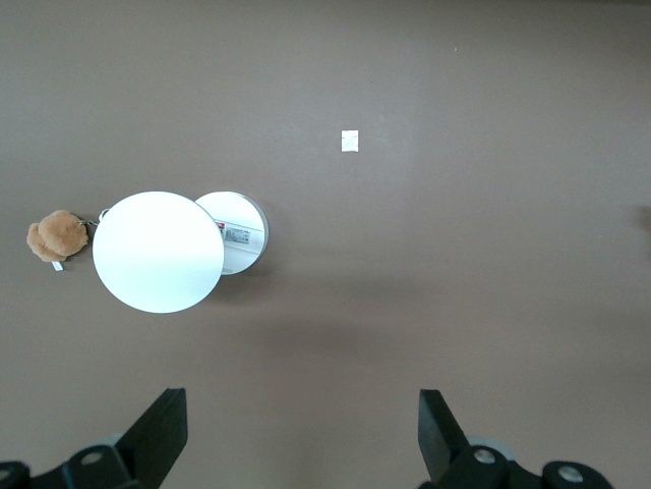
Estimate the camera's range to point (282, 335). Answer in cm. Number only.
60
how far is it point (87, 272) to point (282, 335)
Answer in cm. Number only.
31
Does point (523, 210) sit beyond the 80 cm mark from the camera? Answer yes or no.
no
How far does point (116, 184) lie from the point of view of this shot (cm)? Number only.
57
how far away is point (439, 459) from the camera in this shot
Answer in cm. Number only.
12
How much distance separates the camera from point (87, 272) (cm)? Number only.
59
